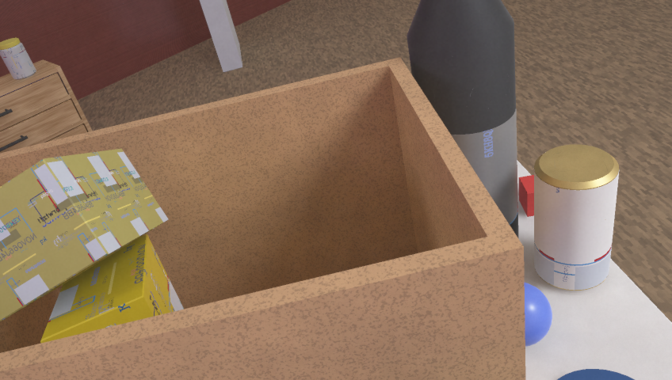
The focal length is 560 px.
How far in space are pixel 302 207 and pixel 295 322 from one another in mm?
269

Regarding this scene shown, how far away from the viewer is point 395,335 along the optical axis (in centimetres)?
28.3

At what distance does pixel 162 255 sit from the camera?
1.784ft

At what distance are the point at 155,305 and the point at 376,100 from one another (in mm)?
246

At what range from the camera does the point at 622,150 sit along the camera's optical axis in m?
1.805

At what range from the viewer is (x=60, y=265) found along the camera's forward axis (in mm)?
330

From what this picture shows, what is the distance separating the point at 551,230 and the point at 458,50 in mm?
177

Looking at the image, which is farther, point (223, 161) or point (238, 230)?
point (238, 230)

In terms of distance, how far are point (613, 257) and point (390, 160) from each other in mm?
1149

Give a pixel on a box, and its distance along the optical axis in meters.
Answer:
(68,222), 0.327 meters

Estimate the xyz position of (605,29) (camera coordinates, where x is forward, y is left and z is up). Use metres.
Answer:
(2.586, -1.239, 0.739)

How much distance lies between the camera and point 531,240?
582 millimetres

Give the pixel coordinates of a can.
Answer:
(574, 215)

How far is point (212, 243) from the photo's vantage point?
544 mm

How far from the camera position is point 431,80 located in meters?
0.464

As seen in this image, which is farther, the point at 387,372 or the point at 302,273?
the point at 302,273

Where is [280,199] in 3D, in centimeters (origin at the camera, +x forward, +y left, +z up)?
(52.6, 5.2, -0.9)

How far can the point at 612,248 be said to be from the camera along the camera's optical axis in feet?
4.796
